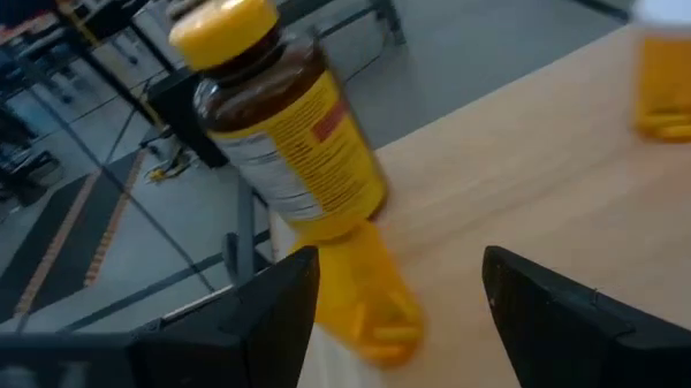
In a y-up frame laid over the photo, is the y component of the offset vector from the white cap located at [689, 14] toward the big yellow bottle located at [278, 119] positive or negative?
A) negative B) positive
A)

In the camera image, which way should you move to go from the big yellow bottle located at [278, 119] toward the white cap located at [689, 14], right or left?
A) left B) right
B)

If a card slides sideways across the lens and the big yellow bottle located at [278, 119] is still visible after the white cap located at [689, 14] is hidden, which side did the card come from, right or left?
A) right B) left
A)

